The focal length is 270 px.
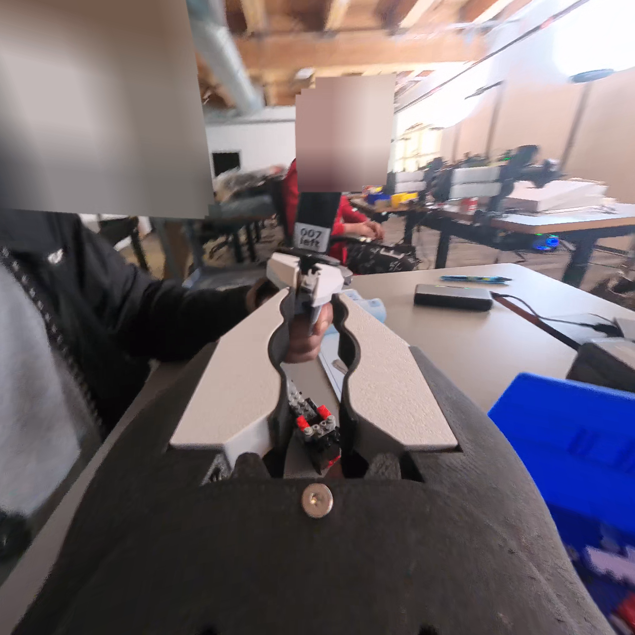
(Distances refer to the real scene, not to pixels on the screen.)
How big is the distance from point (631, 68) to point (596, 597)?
200.24 inches

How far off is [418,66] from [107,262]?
6736 millimetres

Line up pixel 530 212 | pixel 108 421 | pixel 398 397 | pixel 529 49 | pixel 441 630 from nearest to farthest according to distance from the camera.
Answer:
pixel 441 630, pixel 398 397, pixel 108 421, pixel 530 212, pixel 529 49

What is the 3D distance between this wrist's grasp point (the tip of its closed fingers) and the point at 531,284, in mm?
604

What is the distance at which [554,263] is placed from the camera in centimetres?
310.8

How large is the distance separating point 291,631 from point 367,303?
0.417 meters

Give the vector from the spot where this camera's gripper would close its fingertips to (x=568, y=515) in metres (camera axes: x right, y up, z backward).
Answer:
(0.182, -0.158, -0.039)

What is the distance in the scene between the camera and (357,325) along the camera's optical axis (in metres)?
0.107

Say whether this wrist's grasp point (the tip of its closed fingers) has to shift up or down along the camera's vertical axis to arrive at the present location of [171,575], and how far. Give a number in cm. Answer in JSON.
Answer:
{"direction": "down", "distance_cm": 5.5}

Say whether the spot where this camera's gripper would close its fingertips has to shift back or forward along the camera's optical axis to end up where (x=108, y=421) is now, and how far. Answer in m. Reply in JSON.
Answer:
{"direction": "forward", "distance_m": 0.167}

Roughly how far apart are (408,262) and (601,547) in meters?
1.197

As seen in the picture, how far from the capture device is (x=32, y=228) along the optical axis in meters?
0.270

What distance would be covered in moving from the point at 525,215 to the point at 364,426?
1.496 m

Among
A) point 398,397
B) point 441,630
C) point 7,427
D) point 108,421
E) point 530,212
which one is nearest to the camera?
point 441,630

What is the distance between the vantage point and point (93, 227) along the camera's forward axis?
1.798m

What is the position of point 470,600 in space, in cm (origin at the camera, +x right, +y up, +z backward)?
(2.3, -4.2, -4.0)

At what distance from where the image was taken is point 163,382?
0.357 m

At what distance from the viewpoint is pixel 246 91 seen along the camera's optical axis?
4923 mm

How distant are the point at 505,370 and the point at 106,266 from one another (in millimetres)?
531

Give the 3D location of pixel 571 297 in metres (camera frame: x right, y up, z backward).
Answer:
(0.467, 0.037, -0.491)

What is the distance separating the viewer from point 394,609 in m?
0.039

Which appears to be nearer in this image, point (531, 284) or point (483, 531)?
point (483, 531)

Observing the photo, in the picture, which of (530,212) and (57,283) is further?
(530,212)

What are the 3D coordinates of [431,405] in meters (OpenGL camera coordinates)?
(0.032, -0.025, -0.074)

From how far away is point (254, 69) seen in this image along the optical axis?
4.682 meters

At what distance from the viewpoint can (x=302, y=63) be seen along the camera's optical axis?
469.5 cm
